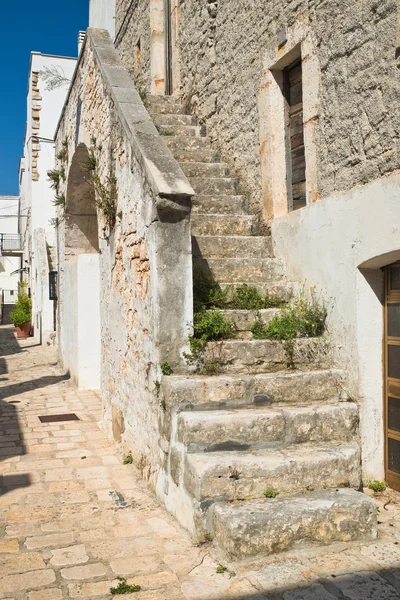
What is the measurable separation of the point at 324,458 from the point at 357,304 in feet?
3.92

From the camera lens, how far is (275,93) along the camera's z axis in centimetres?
568

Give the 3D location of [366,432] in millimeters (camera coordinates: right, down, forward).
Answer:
(1177, 936, 4160)

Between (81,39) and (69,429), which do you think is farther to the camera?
(81,39)

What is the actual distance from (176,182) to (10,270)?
3948 centimetres

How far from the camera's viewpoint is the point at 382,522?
3.55 metres

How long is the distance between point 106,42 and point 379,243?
4361mm

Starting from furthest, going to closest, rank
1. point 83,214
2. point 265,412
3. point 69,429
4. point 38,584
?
point 83,214 → point 69,429 → point 265,412 → point 38,584

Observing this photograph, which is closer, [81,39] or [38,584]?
[38,584]

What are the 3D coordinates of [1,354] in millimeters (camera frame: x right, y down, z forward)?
(-4628, 1271, 13727)

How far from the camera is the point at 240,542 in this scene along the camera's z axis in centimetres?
302

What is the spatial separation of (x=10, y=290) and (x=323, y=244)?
38.5 m

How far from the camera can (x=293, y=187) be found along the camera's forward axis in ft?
18.4

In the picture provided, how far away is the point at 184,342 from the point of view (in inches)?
166

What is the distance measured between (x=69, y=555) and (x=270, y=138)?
408 cm

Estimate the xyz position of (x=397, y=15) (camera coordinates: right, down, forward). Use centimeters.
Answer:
(127, -182, 378)

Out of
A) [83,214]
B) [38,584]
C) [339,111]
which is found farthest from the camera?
[83,214]

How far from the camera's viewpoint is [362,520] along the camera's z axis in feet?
10.6

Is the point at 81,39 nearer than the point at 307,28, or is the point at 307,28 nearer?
the point at 307,28

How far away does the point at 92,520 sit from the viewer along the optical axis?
385cm

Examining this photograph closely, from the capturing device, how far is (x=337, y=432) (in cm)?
388

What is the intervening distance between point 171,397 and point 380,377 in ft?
4.99

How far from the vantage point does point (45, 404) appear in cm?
780
